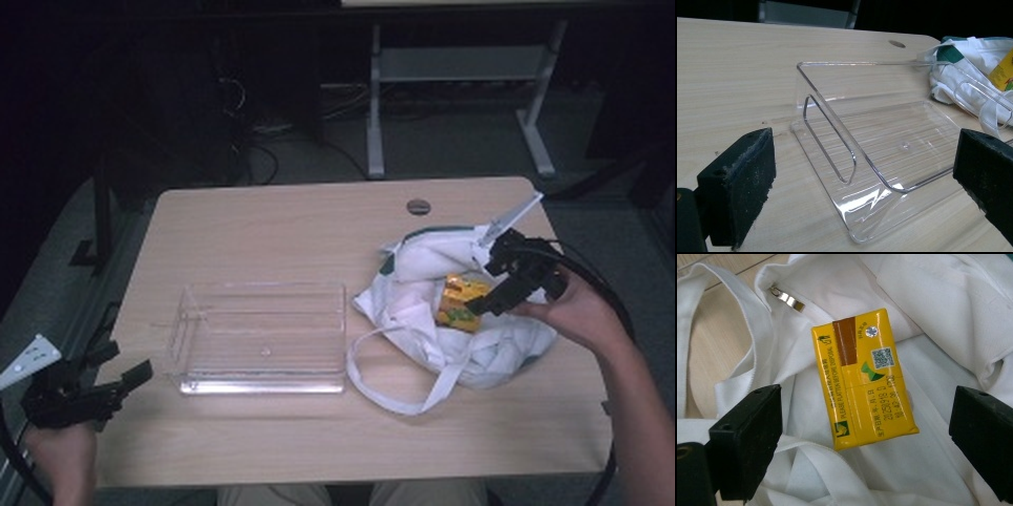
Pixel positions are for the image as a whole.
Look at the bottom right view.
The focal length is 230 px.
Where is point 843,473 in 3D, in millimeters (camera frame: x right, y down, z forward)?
(-1, 66, 163)

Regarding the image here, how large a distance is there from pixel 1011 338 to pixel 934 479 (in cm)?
12.8

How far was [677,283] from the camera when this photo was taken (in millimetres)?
207

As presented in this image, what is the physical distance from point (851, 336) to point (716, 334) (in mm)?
181

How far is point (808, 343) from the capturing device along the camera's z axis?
0.192 metres

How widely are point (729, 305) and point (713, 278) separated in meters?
0.036

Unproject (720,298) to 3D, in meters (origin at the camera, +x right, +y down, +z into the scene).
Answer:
(-0.132, -0.086, 0.239)

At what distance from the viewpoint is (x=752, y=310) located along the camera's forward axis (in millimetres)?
168

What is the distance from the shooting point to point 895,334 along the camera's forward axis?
21.8 cm

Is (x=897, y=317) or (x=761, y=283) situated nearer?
(x=761, y=283)

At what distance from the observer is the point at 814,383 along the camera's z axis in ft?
0.673

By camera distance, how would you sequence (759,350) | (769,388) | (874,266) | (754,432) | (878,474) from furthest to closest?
1. (874,266)
2. (878,474)
3. (759,350)
4. (769,388)
5. (754,432)

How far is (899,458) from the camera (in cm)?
20.3

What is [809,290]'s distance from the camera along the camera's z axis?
21.7cm

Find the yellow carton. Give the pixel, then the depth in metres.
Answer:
(862,377), 0.110 metres

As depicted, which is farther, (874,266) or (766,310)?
(874,266)

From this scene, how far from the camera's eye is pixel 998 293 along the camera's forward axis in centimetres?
17.6

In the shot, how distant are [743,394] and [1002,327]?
0.647ft
